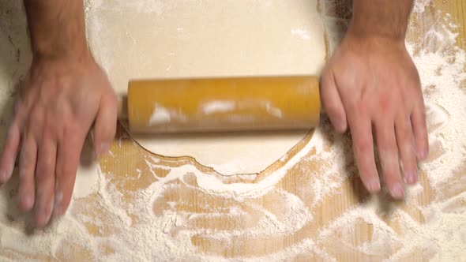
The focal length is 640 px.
How much distance separates the camera from the wooden rolling pin at <221, 104>? No need to be exact.
Approximately 75 cm.
is the wooden rolling pin at <221, 104> thinner than 9 cm across
Reply YES or NO.
YES.
